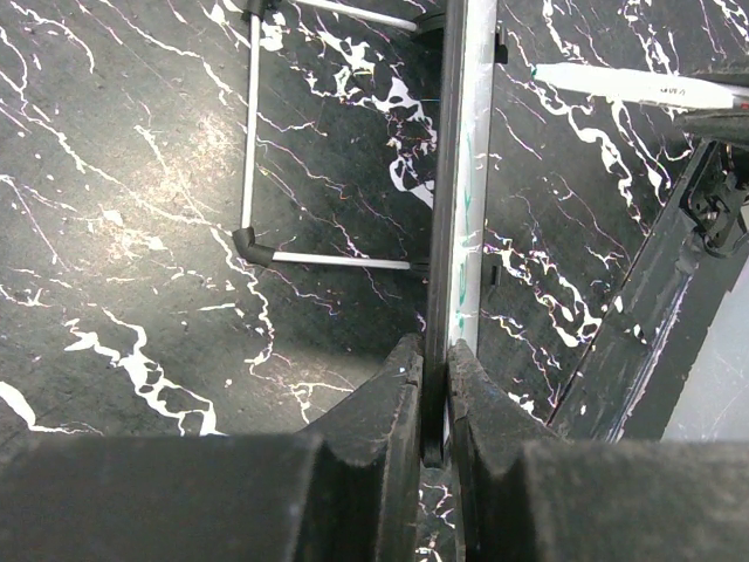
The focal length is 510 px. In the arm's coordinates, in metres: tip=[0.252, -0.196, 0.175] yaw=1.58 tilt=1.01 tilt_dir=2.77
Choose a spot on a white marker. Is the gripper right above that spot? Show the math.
White marker: pixel (638, 87)
Spot straight below the gripper: (291, 324)
Error right in the picture ≈ 0.069 m
Error up in the picture ≈ 0.086 m
Picture right, in the arm's axes = (cos(yaw), sin(yaw)) = (cos(1.58), sin(1.58)) = (-0.009, 1.000)
Picture up, in the arm's axes = (-sin(yaw), cos(yaw)) = (-1.000, -0.009)
Move = error right × picture right + error up × picture up = 0.069 × (-0.009, 1.000) + 0.086 × (-1.000, -0.009) = (-0.087, 0.068) m
New position = tip + move = (0.252, -0.196) + (-0.087, 0.068) = (0.165, -0.128) m
Distance to move = √((-0.087)² + 0.068²) = 0.110 m
Lined up (within 0.02 m)? 0.110 ≥ 0.02, so no
